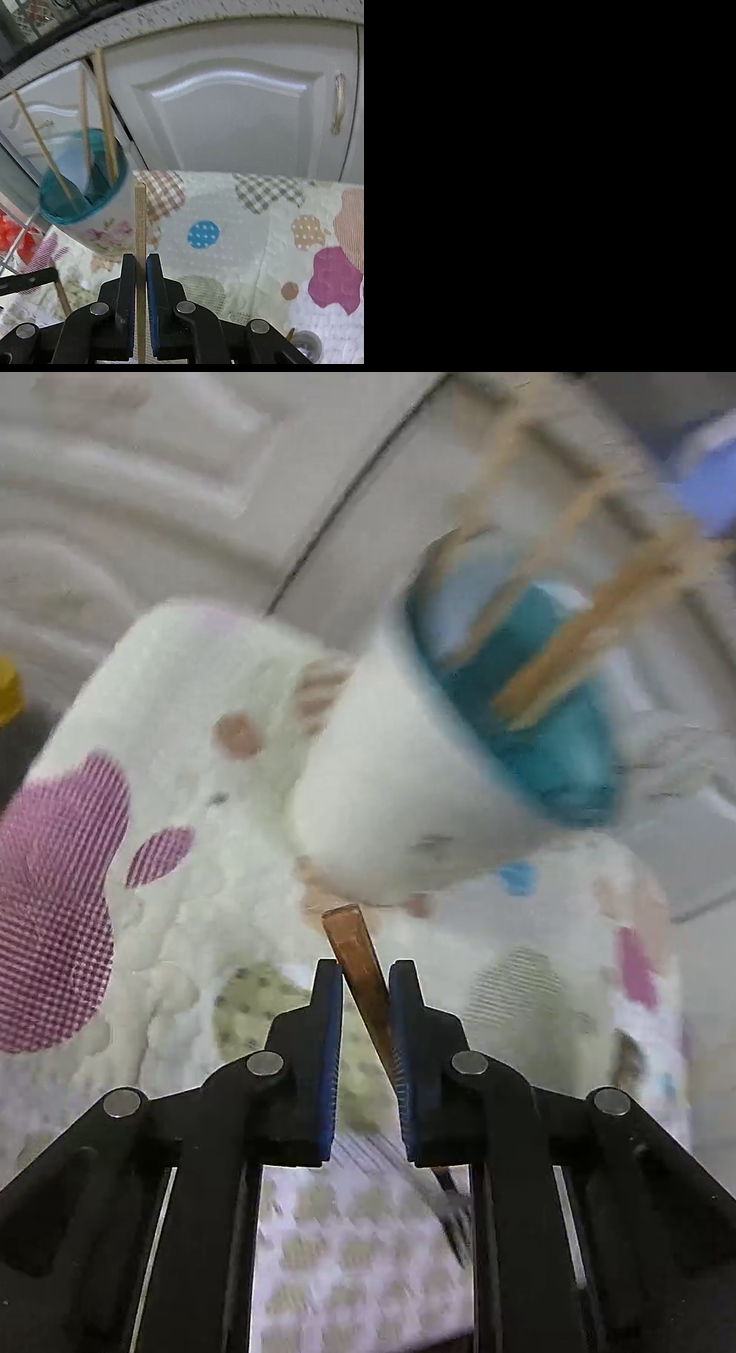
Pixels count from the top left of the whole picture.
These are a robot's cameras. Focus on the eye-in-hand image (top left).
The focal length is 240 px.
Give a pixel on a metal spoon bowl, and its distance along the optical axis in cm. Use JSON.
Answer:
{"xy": [305, 341], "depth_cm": 17.9}

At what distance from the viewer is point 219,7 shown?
238 mm

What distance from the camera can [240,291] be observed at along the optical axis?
0.24 m

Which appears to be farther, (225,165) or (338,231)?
(225,165)

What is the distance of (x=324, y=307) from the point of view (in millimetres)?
198

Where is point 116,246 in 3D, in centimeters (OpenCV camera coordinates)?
(-7.6, 7.7, 26.7)

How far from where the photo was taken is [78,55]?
13.30 inches

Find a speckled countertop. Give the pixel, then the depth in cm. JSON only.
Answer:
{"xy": [210, 14], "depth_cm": 24.7}

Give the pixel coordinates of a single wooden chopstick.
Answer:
[140,220]

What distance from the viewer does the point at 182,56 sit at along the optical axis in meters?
0.33

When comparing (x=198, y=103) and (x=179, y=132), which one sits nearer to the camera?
(x=198, y=103)

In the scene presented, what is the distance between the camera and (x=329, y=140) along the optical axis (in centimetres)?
35.3

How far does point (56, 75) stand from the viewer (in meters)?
0.38

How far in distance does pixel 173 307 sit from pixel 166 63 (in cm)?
35.3

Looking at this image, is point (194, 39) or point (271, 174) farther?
point (271, 174)

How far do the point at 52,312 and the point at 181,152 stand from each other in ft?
1.25

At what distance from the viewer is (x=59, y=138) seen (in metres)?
0.54

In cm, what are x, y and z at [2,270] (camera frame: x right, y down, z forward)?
(-62.8, 31.2, 62.3)

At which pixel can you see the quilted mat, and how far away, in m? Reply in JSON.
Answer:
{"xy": [267, 236], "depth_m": 0.277}

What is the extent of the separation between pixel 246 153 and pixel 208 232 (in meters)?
0.20

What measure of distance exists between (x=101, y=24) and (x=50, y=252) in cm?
37.9
